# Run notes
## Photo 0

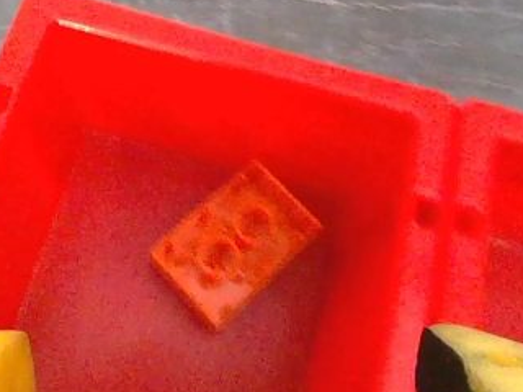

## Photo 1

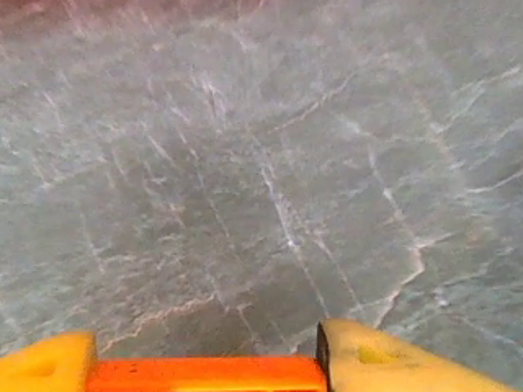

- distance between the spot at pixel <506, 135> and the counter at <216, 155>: 2 inches
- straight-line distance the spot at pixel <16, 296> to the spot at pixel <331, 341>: 3 inches
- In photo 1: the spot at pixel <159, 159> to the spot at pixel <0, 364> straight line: 2 inches
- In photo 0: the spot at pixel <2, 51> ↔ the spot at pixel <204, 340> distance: 5 inches
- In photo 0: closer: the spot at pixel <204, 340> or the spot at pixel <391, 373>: The spot at pixel <391, 373>
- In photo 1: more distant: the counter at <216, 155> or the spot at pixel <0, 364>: The counter at <216, 155>
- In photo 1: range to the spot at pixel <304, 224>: 5 inches
